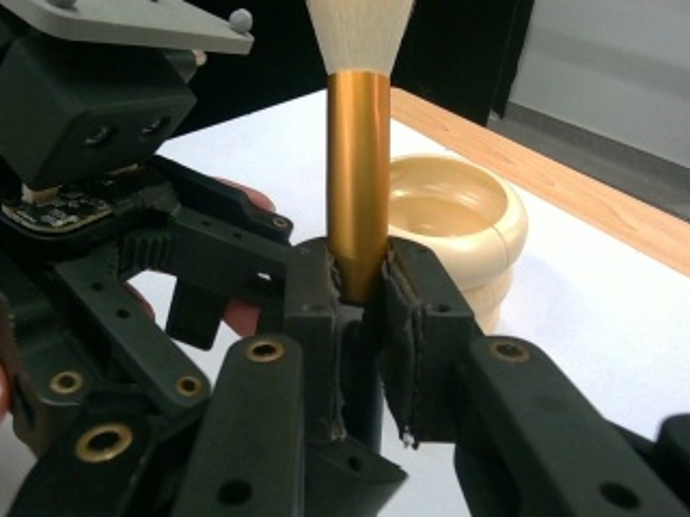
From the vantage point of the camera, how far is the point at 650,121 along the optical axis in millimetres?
1543

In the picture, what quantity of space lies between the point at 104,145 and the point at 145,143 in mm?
15

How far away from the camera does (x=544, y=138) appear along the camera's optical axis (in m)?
1.745

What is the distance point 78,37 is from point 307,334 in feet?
0.225

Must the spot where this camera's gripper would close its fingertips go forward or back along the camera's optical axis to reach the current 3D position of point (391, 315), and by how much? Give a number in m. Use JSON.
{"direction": "back", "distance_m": 0.023}

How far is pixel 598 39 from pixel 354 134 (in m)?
1.773

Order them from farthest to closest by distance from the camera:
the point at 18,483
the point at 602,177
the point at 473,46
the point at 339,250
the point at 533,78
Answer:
the point at 533,78 → the point at 602,177 → the point at 473,46 → the point at 18,483 → the point at 339,250

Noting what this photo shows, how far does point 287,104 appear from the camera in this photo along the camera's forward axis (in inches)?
22.04

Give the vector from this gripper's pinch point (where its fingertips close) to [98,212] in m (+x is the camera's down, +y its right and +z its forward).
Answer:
(-0.020, -0.064, 0.002)

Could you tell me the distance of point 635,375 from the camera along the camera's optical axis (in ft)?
0.945

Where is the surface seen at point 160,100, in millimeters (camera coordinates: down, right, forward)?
(-38, -44, 110)

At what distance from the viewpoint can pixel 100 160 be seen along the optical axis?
0.113 m

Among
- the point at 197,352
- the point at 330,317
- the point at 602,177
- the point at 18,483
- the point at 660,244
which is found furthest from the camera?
the point at 602,177

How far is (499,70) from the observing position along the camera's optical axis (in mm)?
1376

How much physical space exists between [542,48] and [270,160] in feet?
5.129

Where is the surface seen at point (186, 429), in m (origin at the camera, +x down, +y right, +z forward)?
(0.023, -0.022, 0.062)

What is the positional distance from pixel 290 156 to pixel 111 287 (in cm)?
38.5

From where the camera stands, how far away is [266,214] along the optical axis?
17.1cm

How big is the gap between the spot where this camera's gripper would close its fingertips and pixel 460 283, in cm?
13.4

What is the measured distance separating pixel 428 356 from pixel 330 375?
16 mm

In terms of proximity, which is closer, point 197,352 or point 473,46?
point 197,352

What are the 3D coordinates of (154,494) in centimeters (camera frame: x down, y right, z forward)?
(2.8, -2.3, 5.4)

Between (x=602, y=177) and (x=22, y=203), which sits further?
(x=602, y=177)

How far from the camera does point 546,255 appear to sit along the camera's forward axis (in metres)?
0.366

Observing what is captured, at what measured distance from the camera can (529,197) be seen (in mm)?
424

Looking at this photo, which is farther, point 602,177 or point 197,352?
point 602,177

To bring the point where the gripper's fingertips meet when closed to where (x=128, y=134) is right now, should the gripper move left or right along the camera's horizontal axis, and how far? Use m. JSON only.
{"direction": "left", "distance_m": 0.054}
